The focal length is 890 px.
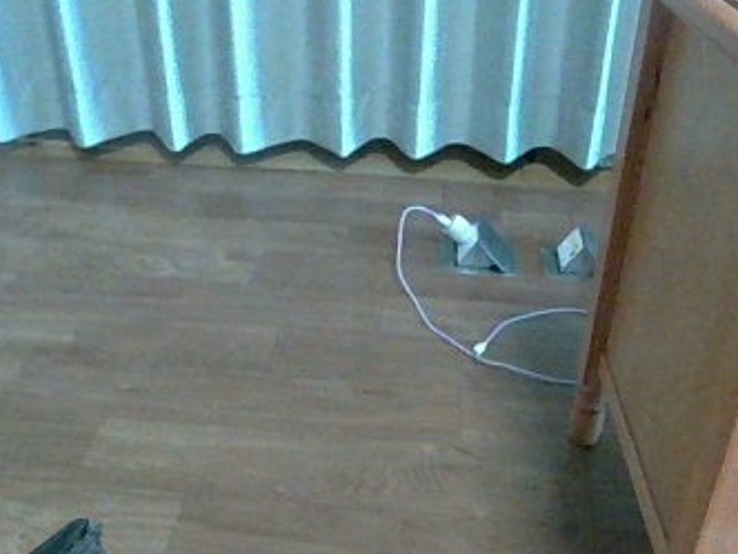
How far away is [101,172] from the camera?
1724 millimetres

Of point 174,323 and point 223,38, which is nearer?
point 174,323

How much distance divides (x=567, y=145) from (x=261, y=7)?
0.62 meters

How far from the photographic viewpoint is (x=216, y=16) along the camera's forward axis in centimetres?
164.3

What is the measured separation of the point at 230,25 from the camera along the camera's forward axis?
5.335 feet

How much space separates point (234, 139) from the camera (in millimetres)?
1737

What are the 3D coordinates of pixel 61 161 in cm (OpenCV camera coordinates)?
(-60.0, -22.2, 176.7)

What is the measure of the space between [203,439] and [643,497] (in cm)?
50.0

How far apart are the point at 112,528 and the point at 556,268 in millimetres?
814

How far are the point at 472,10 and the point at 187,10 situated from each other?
19.99 inches

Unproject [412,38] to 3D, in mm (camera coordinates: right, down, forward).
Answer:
(78, -419, 1633)

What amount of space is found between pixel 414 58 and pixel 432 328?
0.62 meters

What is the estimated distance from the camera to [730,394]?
509mm

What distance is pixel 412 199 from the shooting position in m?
1.64

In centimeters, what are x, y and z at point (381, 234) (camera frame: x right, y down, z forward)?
(2.1, -6.8, 149.7)

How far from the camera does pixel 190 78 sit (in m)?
1.71

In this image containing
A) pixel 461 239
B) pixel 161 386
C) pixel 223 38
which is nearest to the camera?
pixel 161 386

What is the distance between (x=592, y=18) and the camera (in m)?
1.60

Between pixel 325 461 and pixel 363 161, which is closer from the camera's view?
pixel 325 461

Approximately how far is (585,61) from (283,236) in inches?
25.29

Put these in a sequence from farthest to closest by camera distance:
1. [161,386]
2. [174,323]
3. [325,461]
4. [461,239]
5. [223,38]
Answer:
[223,38]
[461,239]
[174,323]
[161,386]
[325,461]

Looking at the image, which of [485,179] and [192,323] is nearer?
[192,323]

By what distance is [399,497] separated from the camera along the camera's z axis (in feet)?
3.00
